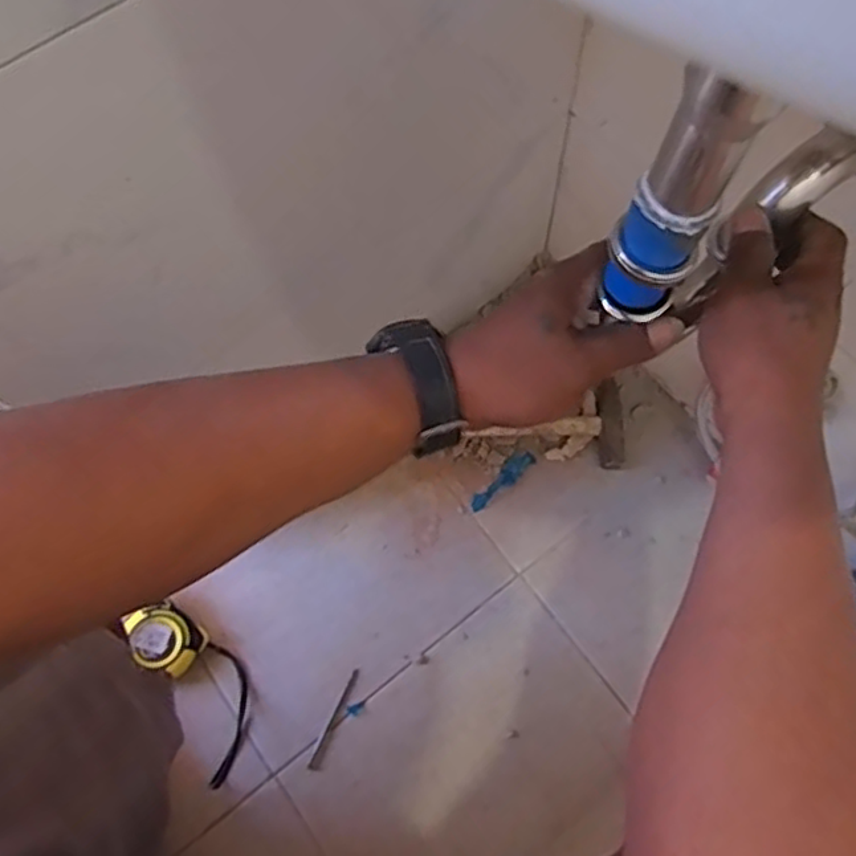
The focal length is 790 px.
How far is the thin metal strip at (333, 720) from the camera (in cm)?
77.0
